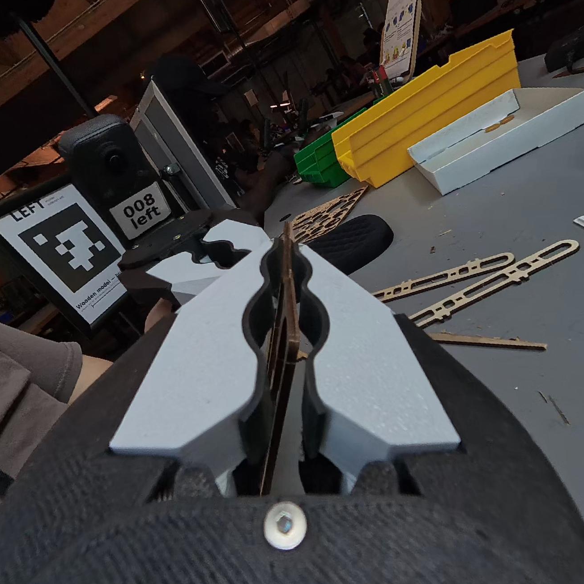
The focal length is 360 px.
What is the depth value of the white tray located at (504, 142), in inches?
About 15.7 in.
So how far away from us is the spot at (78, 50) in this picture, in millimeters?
About 4286 mm.
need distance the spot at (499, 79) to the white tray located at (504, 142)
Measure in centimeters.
About 22.6 cm.
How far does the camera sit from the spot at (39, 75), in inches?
About 170.0 in.
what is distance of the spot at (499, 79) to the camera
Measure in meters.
About 0.539 m.
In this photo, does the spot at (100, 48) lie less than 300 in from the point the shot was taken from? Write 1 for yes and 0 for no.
1
